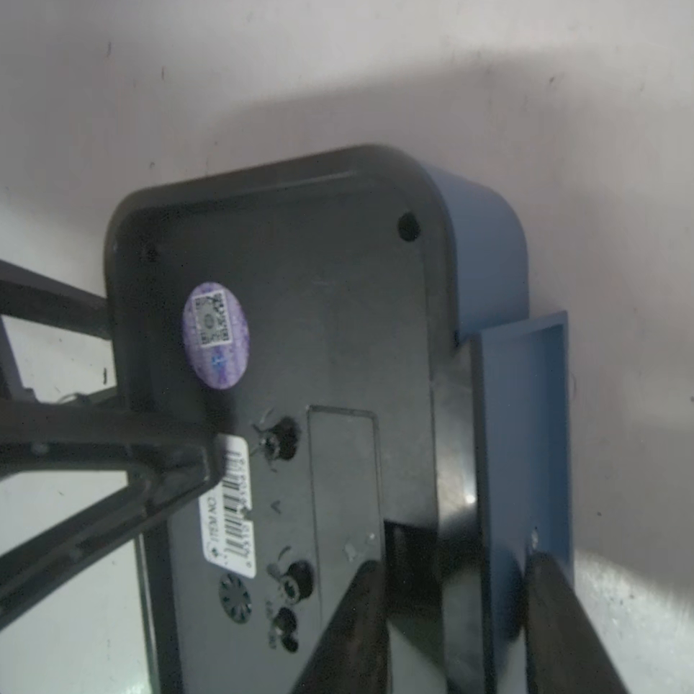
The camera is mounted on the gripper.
If the gripper pushed the white barcode label at x=235, y=517 sideways away from itself, which way would the white barcode label at x=235, y=517 slide, right or left, from the camera's view? -> left
Where, right or left, would the round purple sticker at x=217, y=338 be in a left-right mirrored copy of the picture? -> right
After spinning the image a full circle, would the round purple sticker at x=217, y=338 lie right or left of centre? -> left
